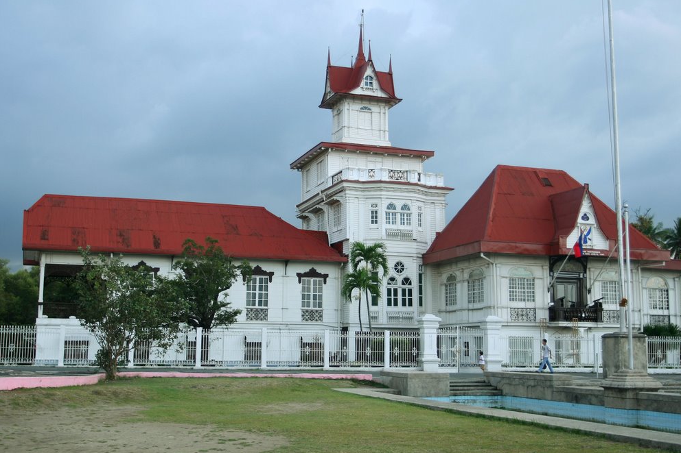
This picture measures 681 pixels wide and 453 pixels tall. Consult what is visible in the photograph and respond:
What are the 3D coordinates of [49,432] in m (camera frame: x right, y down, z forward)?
(-4.69, 3.32, 13.00)

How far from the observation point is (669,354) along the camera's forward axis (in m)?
33.3

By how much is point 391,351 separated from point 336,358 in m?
2.21

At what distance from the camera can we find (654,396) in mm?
16819

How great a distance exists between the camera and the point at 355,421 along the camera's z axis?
14785 millimetres

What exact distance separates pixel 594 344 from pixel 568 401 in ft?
36.3

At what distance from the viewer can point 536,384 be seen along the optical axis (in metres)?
21.3

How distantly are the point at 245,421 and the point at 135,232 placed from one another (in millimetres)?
23801

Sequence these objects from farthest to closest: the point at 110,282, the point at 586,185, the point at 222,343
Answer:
the point at 586,185 → the point at 222,343 → the point at 110,282

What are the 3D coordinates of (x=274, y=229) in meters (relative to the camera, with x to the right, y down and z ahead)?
(-3.28, 0.17, 40.06)

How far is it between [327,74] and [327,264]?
11751 millimetres

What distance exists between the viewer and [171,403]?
17.9 m

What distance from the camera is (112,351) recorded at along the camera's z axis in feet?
72.2

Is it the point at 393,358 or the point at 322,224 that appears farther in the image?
the point at 322,224

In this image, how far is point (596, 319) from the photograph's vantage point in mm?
35733

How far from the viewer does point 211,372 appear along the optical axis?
1008 inches

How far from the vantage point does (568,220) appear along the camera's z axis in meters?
36.3

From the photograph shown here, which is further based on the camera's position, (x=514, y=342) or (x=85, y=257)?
(x=514, y=342)

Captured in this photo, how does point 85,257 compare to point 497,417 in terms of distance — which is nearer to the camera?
point 497,417

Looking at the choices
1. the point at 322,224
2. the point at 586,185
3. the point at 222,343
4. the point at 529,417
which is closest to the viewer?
the point at 529,417

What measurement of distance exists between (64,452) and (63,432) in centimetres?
216

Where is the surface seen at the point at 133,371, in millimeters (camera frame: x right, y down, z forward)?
(-6555, 4587, 25608)

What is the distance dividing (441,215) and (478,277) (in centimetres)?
553
